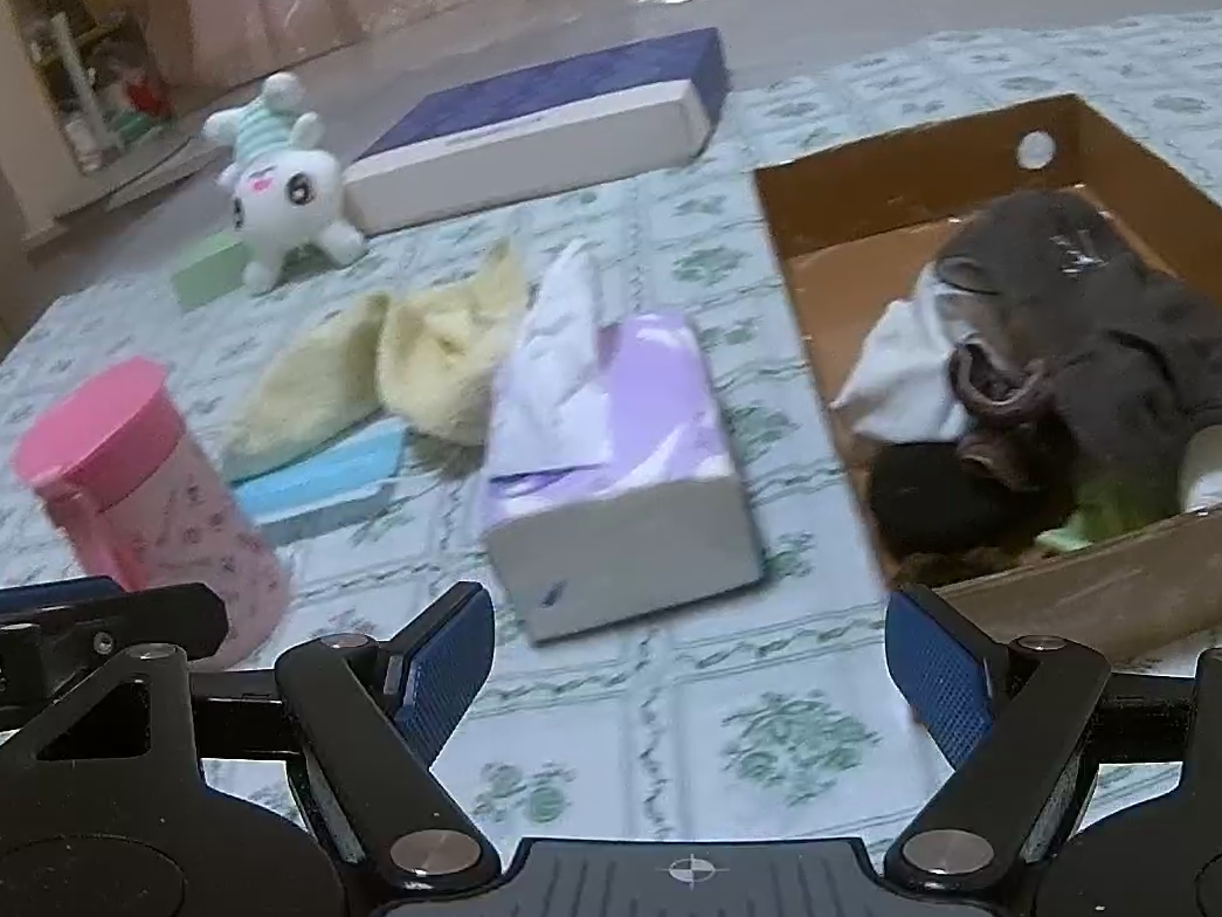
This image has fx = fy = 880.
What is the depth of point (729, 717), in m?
0.292
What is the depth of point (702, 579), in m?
0.328
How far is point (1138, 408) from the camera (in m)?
0.261
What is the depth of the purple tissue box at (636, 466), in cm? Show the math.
Physical span ≈ 9.5 cm
Edge pixels: (479, 516), (727, 438)
Apparent span = √((727 − 479)² + (516 − 438)²) = 260 px
Depth = focal length × physical span ÷ apparent span = 880 × 9.5 ÷ 260 = 32.2 cm
